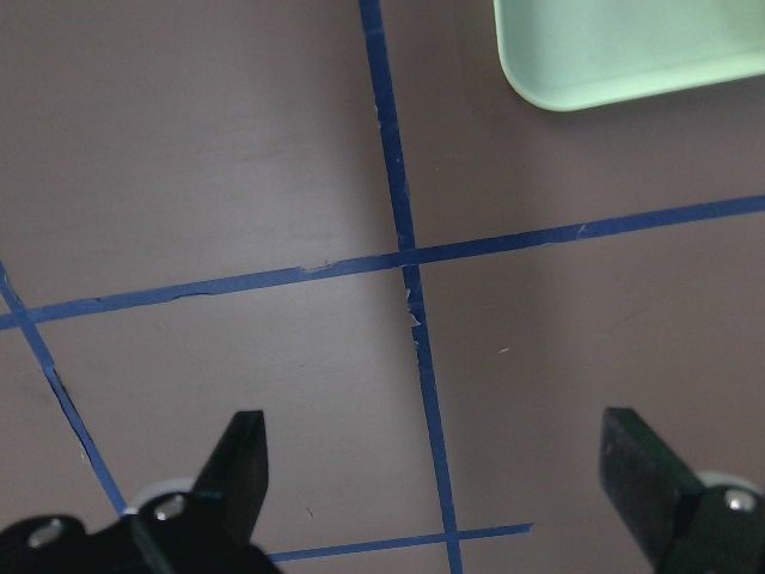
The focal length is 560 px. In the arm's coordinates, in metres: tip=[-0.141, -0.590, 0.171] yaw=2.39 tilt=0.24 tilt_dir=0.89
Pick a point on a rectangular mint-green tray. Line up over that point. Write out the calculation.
Rectangular mint-green tray: at (571, 54)
Where the gripper would land: (412, 222)
Offset right in the picture ≈ 0.079 m
Offset up in the picture ≈ 0.086 m
Picture right, in the arm's axes = (cos(yaw), sin(yaw)) = (cos(2.39), sin(2.39)) = (-0.731, 0.683)
Picture up, in the arm's axes = (-sin(yaw), cos(yaw)) = (-0.683, -0.731)
Move = offset right · picture right + offset up · picture up = 0.079 · (-0.731, 0.683) + 0.086 · (-0.683, -0.731) = (-0.116, -0.009) m
New position = tip + move = (-0.141, -0.590) + (-0.116, -0.009) = (-0.257, -0.599) m
Distance to move = √((-0.116)² + (-0.009)²) = 0.116 m
Already lined up (within 0.02 m)? 0.116 ≥ 0.02, so no
